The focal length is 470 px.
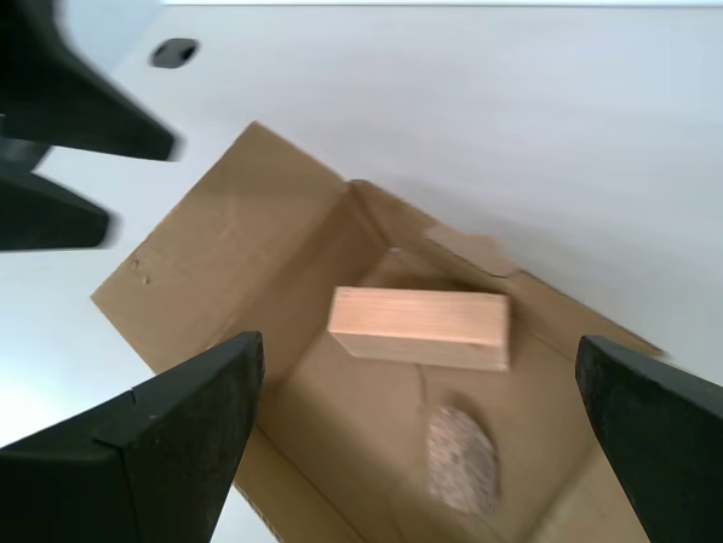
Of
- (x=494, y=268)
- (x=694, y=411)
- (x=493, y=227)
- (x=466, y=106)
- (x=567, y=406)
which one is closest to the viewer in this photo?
(x=694, y=411)

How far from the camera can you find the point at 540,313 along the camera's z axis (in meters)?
0.290

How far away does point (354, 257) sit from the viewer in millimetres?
388

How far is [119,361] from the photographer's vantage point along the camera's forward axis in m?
0.485

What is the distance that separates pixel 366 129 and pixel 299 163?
197mm

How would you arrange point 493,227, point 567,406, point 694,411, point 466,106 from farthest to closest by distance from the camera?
point 466,106 → point 493,227 → point 567,406 → point 694,411

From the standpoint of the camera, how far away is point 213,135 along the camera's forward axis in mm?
591

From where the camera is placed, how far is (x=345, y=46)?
22.35 inches

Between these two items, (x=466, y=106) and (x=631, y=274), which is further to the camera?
(x=466, y=106)

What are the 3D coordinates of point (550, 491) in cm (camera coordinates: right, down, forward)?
(12.1, 14.1, 29.4)

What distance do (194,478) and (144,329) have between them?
244 mm

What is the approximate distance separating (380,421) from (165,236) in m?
0.202

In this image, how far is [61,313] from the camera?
1.806 feet

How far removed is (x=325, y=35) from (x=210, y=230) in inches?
15.80

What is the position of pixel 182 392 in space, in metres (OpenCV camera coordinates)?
(-0.028, 0.019, 0.075)

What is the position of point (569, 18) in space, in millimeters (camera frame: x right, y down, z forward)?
(209, -254, 457)

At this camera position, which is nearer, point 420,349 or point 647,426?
point 647,426

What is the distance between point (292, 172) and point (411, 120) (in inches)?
8.06

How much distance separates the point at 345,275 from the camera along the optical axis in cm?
39.2

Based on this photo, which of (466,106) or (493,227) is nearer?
(493,227)

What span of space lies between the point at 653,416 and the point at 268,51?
2.154ft

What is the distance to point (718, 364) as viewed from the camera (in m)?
0.290

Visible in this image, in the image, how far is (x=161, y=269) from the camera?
0.296 metres
